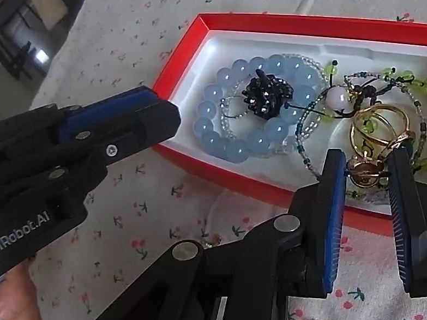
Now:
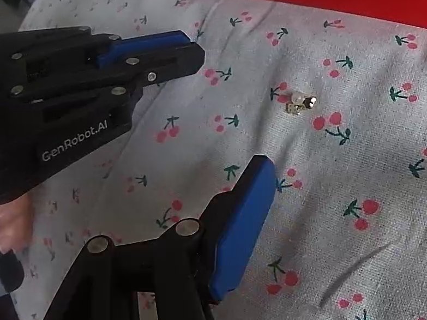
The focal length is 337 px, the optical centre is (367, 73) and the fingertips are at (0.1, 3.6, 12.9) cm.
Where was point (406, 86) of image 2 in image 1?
[417, 317]
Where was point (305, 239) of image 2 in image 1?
out of view
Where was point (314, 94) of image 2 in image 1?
out of view
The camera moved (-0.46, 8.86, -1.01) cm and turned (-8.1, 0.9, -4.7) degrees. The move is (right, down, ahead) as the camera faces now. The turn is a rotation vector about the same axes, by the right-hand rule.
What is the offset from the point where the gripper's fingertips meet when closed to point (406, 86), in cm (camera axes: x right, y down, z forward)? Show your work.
Same point in image 1: (417, 317)
Lens distortion: too large to triangulate
Estimated depth ~ 14.9 cm
Right of the camera = (x - centre x) * depth / focal length = (406 - 367) * 14.9 / 337 = 1.7 cm
Down from the camera = (y - centre y) * depth / focal length = (86 - 73) * 14.9 / 337 = 0.6 cm
Offset = (right, down, depth) - fingertips = (1.7, 0.6, 14.9) - (0.1, 3.6, 12.9) = (1.6, -3.0, 2.0) cm
Between the fingers? no
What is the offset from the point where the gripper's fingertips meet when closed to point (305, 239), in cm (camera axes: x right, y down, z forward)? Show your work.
Same point in image 1: out of view, so can't triangulate
Estimated depth ~ 11.9 cm
Right of the camera ~ -2.5 cm
Down from the camera ~ 6.5 cm
Offset = (right, down, depth) - fingertips = (-2.5, 6.5, 11.9) - (0.1, 3.6, 12.9) = (-2.6, 2.9, -1.0) cm
Between the fingers? no
